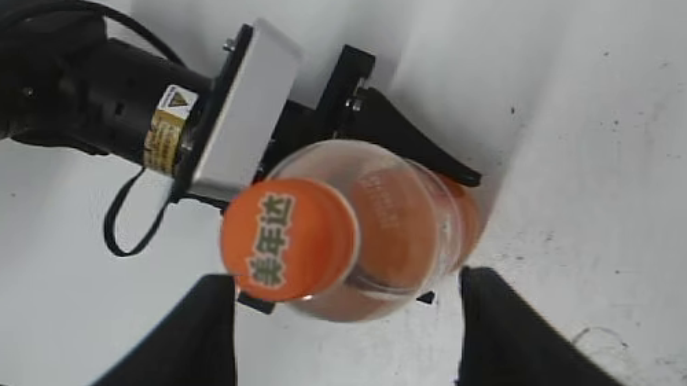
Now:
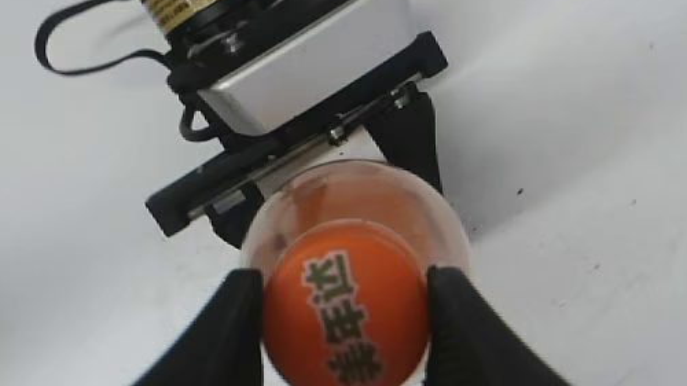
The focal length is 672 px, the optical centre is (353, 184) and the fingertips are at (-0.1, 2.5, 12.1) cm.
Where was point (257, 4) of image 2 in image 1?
[200, 112]
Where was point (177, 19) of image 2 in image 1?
[169, 160]
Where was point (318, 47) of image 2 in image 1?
[239, 108]
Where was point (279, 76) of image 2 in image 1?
[228, 143]
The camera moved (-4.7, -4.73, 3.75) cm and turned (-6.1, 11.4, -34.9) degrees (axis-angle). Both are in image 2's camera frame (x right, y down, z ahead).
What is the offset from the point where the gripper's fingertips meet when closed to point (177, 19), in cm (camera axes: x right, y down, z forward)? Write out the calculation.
Match in image 1: (169, 160)
Lens distortion: small
Corrected for the turn = (169, 160) rotated by (6.1, -11.4, 34.9) degrees = (94, -65)
Parallax in y = -65 − 19 = -84 px
Pixels from centre = -65 − 184 = -249 px
Depth = (focal length × move down − pixels from centre × move ahead) ÷ parallax = (672 × (-4.73) − (-249) × 3.75) ÷ (-84) = (-3178.56 − (-933.75)) ÷ (-84) = -2244.81 ÷ (-84) = 26.7 cm
Right of the camera = (x − centre x) × depth ÷ focal length = (177 − 353) × 26.7 ÷ 672 = -7.0 cm
Down from the camera = (y − centre y) × depth ÷ focal length = (19 − 184) × 26.7 ÷ 672 = -6.6 cm
Offset = (right, down, depth) − fingertips = (-7.0, -6.6, 26.7) − (-0.1, 2.5, 12.1) = (-6.9, -9.1, 14.6) cm
Between the fingers? no
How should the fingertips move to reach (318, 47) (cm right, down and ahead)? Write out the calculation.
Match in image 1: (239, 108)
Lens distortion: small
Corrected for the turn = (239, 108) rotated by (6.1, -11.4, 34.9) degrees = (191, -64)
Parallax in x = 191 − 318 = -127 px
Pixels from centre = 191 − 353 = -162 px
Depth = (focal length × move right − pixels from centre × move ahead) ÷ parallax = (672 × (-4.7) − (-162) × 3.75) ÷ (-127) = (-3158.4 − (-607.5)) ÷ (-127) = -2550.9 ÷ (-127) = 20.1 cm
Right of the camera = (x − centre x) × depth ÷ focal length = (318 − 353) × 20.1 ÷ 672 = -1.0 cm
Down from the camera = (y − centre y) × depth ÷ focal length = (47 − 184) × 20.1 ÷ 672 = -4.1 cm
Offset = (right, down, depth) − fingertips = (-1.0, -4.1, 20.1) − (-0.1, 2.5, 12.1) = (-0.9, -6.6, 8.0) cm
Between the fingers? no
